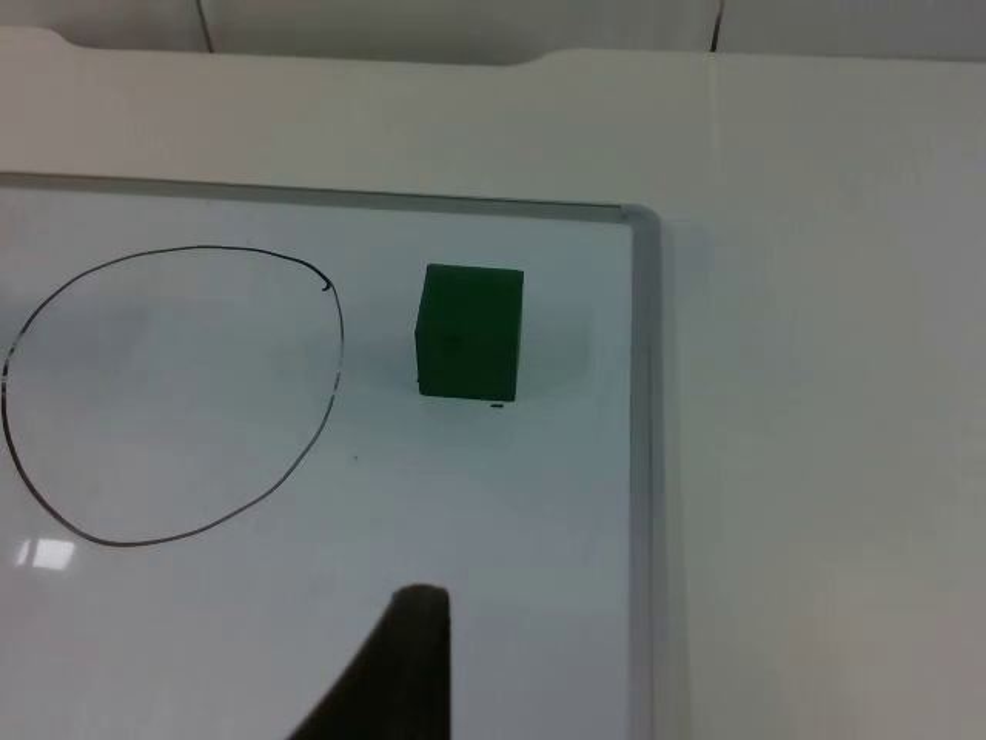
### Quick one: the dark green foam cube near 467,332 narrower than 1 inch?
Nope.

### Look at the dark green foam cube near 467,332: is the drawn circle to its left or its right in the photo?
Left.

